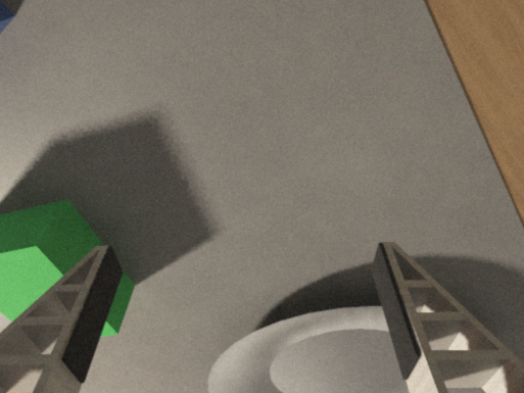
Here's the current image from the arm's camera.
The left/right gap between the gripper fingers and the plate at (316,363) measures 2 inches to the right.
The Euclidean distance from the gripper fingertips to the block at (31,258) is 5 inches.
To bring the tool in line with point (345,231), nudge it right.
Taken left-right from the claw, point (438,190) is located 4 inches to the right.
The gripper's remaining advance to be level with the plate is 2 inches.
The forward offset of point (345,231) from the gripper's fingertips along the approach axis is 3 inches.
